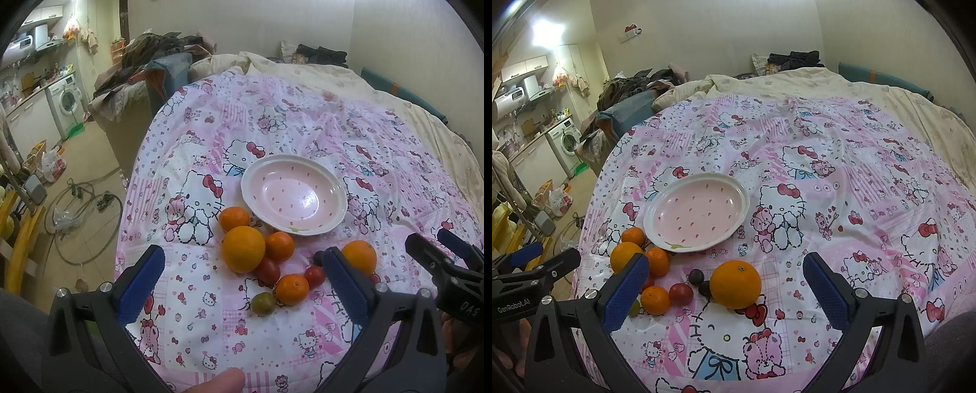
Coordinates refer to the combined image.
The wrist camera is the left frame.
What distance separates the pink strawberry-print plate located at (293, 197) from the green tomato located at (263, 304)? 21.2 centimetres
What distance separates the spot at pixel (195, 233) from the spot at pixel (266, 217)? 11.0 centimetres
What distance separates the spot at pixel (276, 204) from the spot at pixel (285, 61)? 152.9 centimetres
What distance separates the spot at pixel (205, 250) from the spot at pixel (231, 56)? 102.8 centimetres
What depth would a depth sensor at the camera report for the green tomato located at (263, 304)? 19.0 centimetres
